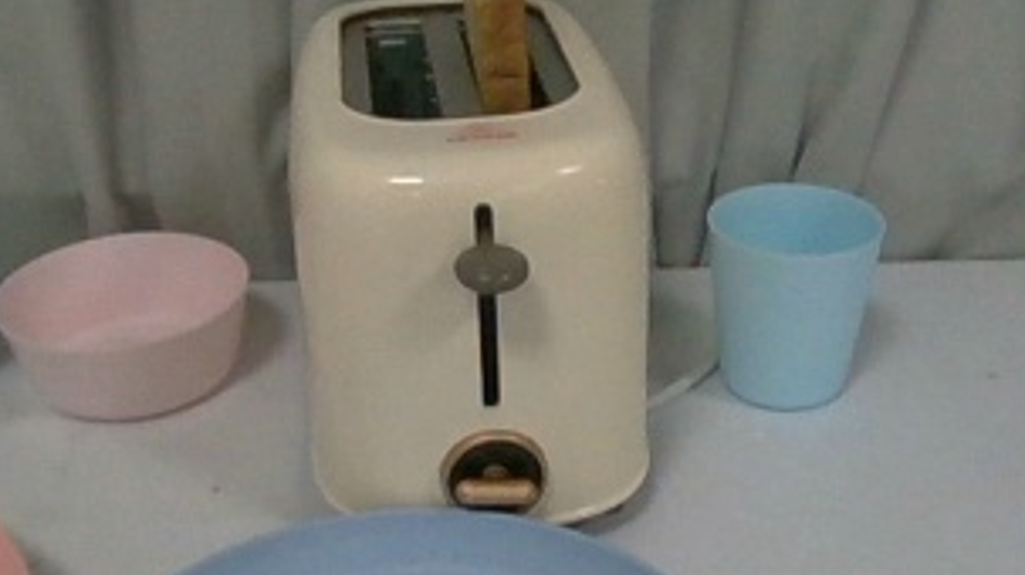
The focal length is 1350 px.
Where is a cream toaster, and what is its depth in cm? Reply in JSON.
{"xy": [468, 241], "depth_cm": 46.6}
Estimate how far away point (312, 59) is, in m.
0.565
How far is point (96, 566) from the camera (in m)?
0.535
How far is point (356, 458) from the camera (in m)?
0.513
